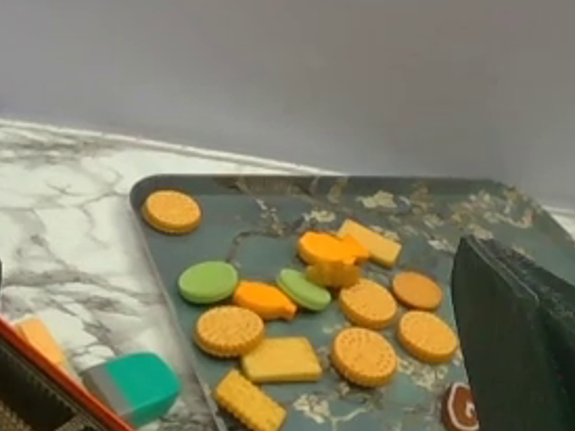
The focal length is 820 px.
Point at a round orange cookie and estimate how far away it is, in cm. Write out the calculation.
Position in the image: (364, 358)
Edge pixels: (333, 342), (395, 373)
Apparent size = sqrt((395 - 333)^2 + (373 - 342)^2) = 69 px
Physical size ≈ 4.8 cm
Depth = focal length * physical size / apparent size = 820 * 4.8 / 69 = 57.0 cm
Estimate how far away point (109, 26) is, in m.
0.731
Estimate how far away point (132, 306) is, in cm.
59.7
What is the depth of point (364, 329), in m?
0.611
